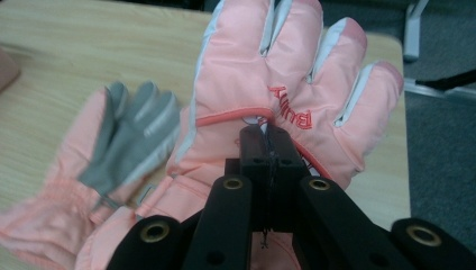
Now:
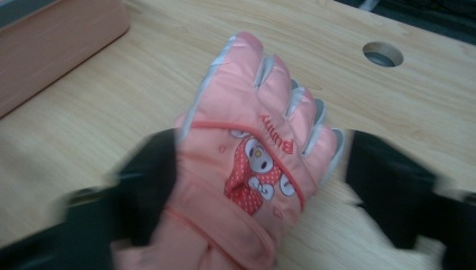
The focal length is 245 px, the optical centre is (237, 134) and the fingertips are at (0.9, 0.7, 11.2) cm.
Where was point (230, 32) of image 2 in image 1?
[109, 58]
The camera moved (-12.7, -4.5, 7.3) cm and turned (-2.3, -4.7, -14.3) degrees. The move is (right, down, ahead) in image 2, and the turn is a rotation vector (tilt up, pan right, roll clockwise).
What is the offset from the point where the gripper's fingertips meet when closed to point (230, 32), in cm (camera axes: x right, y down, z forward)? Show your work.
Same point in image 1: (109, 58)
Lens distortion: small
Without the rotation = (109, 58) rotated by (2.3, 4.7, 14.3) degrees = (155, 24)
Parallax in x = 155 − 230 = -75 px
Pixels from centre = 155 − 237 = -82 px
Depth = (focal length × move right − pixels from centre × move ahead) ÷ parallax = (245 × (-12.7) − (-82) × 7.3) ÷ (-75) = (-3111.5 − (-598.6)) ÷ (-75) = -2512.9 ÷ (-75) = 33.5 cm
Right of the camera ≈ -0.9 cm
Down from the camera ≈ -14.1 cm
From the fingertips = (right, down, depth) − fingertips = (-0.9, -14.1, 33.5) − (0.9, 0.7, 11.2) = (-1.8, -14.8, 22.3) cm
Between the fingers? no
